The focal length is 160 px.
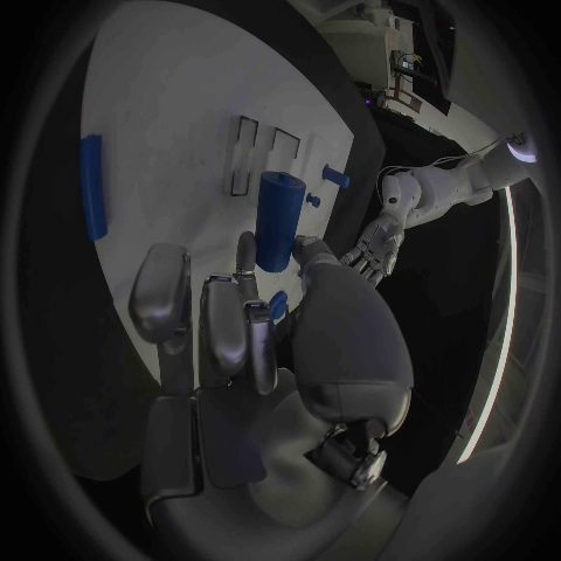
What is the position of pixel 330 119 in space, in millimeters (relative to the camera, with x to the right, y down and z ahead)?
(80, -190, 178)

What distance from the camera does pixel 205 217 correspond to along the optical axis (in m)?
0.13

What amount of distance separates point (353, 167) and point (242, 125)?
0.31 metres

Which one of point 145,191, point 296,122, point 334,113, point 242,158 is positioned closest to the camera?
point 145,191

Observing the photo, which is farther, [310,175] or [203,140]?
[310,175]

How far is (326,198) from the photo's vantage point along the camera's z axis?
26.9cm

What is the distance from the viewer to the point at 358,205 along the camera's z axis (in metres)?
0.45

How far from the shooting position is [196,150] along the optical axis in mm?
96

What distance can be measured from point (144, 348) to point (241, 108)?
20.6 centimetres

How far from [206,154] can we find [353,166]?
0.34m

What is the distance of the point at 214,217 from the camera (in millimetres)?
137

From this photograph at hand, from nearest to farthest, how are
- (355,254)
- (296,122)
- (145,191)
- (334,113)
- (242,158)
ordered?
(145,191)
(242,158)
(296,122)
(334,113)
(355,254)

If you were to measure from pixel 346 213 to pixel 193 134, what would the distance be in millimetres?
406

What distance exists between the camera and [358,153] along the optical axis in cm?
29.2

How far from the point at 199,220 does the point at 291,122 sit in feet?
0.43

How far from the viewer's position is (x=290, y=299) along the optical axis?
0.38m

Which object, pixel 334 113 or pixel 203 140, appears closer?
pixel 203 140

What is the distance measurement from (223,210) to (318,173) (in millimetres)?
156

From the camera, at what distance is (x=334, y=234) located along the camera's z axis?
0.40m

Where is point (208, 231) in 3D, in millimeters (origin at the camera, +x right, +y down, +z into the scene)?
(-64, -37, 139)

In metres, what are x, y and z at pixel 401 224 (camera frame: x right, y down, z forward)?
(0.278, -0.098, 0.276)

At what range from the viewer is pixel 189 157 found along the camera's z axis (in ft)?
0.31
